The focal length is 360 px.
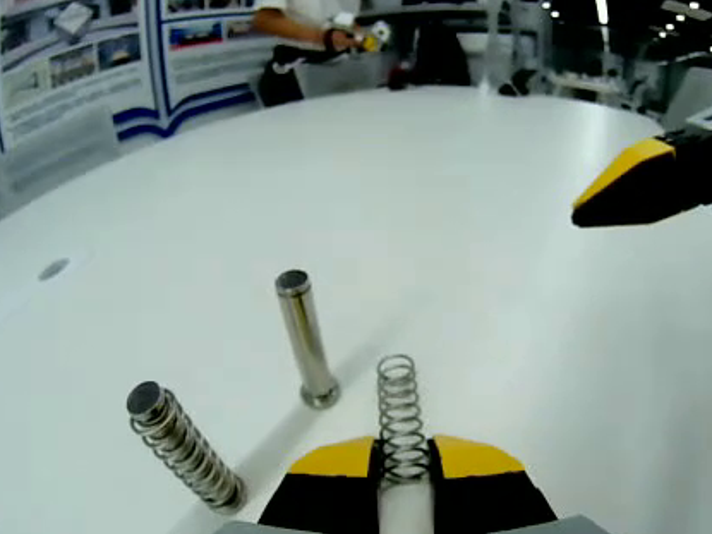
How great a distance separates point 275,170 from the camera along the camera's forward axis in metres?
0.431

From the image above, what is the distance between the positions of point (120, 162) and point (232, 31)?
1.780 meters

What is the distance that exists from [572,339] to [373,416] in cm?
10.4

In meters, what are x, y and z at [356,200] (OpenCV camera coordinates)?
(0.000, -0.060, 0.324)

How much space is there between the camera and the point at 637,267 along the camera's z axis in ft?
0.641

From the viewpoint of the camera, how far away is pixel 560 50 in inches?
148.33

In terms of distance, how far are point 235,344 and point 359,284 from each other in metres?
0.079

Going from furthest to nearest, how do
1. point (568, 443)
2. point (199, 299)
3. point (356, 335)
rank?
point (199, 299) > point (356, 335) > point (568, 443)

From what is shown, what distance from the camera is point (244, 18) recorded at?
1942 mm

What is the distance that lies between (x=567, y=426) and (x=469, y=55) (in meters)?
2.486

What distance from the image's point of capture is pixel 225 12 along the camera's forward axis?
1819 mm

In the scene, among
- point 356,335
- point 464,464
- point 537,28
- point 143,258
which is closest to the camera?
point 464,464

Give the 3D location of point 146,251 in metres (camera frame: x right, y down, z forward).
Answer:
(-0.182, -0.013, 0.279)

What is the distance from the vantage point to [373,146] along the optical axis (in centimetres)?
49.6

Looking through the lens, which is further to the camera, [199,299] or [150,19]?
[150,19]

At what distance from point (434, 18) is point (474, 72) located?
566 mm

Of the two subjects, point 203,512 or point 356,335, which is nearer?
point 203,512

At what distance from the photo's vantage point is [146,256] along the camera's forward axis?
27.0cm

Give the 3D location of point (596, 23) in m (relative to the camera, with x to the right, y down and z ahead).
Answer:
(3.171, -3.392, 3.327)

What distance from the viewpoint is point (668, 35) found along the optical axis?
2.865 meters

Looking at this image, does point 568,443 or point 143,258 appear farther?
point 143,258

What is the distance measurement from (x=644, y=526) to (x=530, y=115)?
0.858 m

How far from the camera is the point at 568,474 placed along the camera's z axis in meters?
0.097
